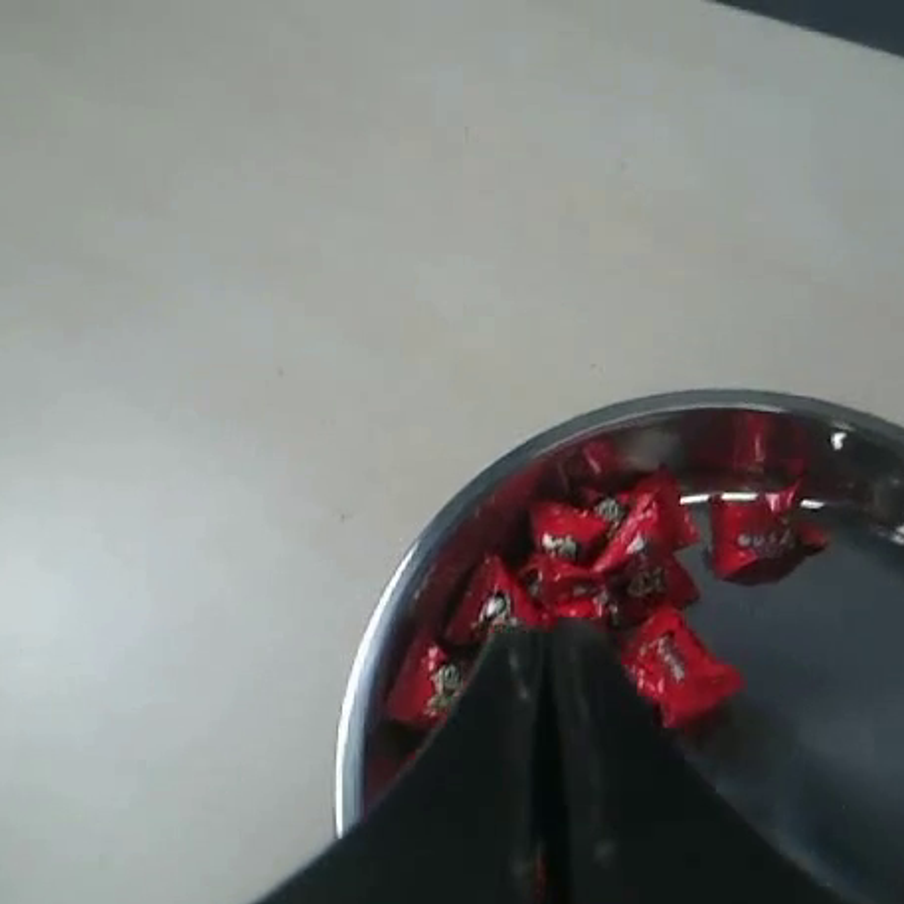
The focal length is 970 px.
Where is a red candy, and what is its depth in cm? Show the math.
Pixel: (669, 667)
Edge pixels: (637, 633), (711, 709)
Span in pixels = √((711 - 637)² + (709 - 633)²) = 106 px
Actual span ≈ 3.3 cm
Depth = focal length × actual span / span in pixels = 970 × 3.3 / 106 = 30.2 cm
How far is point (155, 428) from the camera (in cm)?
40.2
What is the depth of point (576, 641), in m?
0.11
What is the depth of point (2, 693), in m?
0.34
